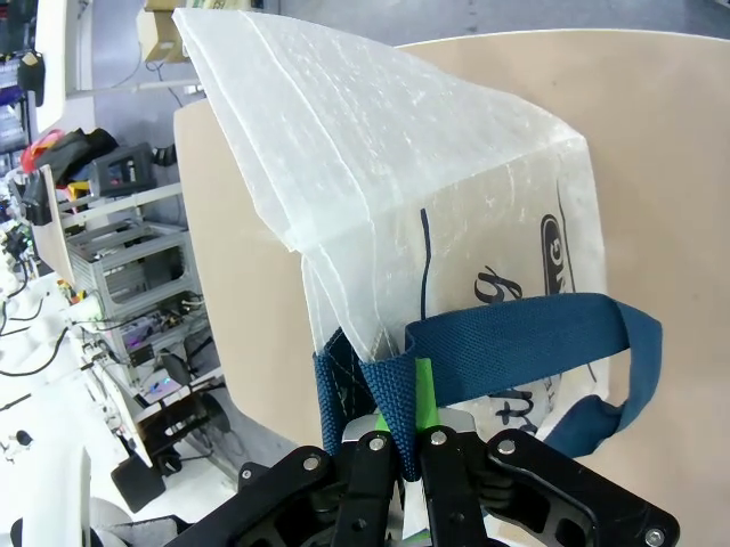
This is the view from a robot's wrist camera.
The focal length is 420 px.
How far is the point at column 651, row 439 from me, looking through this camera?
about 0.301 m
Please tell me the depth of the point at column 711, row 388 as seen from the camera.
about 0.254 m
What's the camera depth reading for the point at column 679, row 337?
about 0.271 m
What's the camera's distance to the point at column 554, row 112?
about 0.300 m
